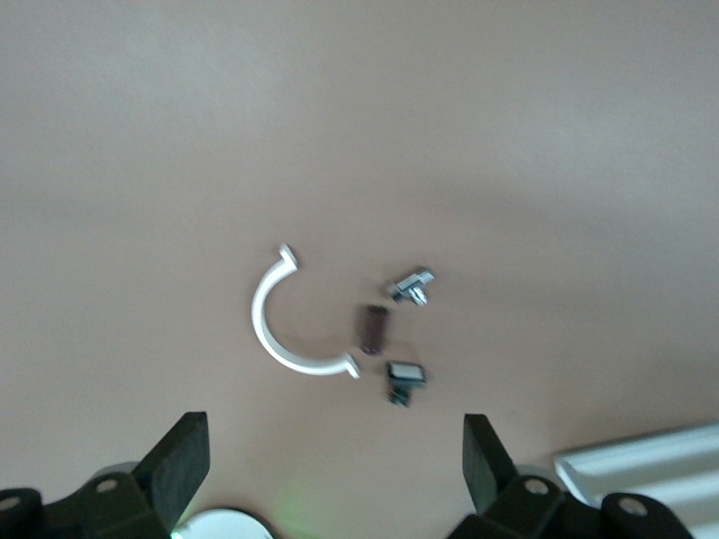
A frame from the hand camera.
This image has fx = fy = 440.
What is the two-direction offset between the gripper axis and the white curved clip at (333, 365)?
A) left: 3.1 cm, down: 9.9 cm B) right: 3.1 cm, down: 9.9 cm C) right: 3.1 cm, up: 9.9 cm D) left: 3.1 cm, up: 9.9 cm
A
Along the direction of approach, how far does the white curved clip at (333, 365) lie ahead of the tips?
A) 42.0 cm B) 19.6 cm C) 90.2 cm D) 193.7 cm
A
